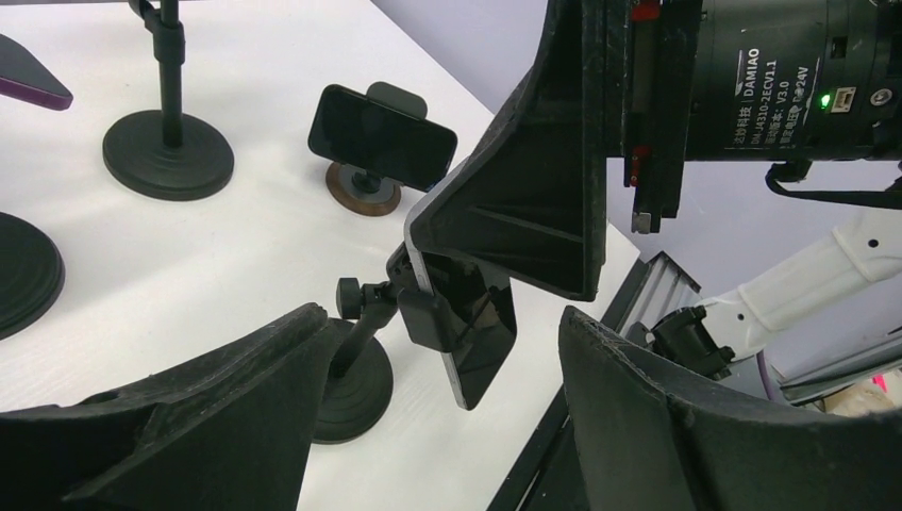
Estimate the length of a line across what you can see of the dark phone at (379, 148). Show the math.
True span ≈ 7.0 cm
Edge pixels: (371, 172), (393, 109)
Span in pixels = sqrt((393 - 371)^2 + (172 - 109)^2) = 67 px
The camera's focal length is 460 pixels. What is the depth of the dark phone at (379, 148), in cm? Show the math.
Depth = focal length * true span / span in pixels = 460 * 7.0 / 67 = 48.1 cm
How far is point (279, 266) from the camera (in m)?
0.451
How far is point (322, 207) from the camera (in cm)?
52.1
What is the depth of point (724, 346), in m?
0.459
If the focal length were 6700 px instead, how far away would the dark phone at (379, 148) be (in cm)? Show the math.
Depth = focal length * true span / span in pixels = 6700 * 7.0 / 67 = 700.0 cm
